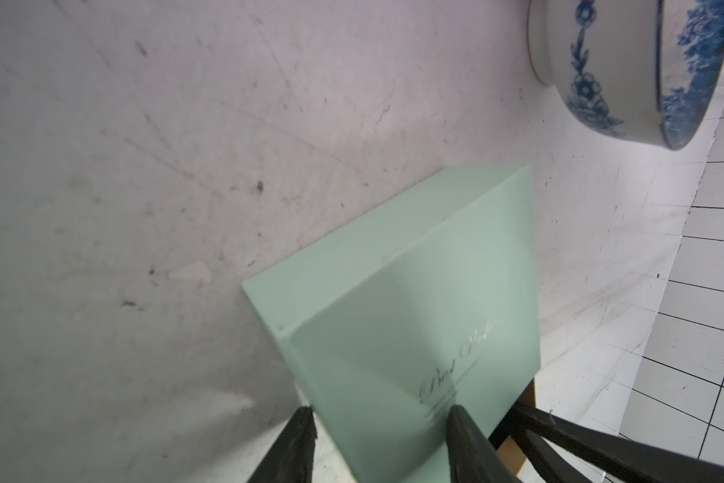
With respect to the gripper tips, the lateral displacement of the mint jewelry box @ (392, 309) is 0.6 centimeters to the right.
The vertical component of the mint jewelry box's offset from the gripper axis, in the wrist image, is 4.5 centimeters up.
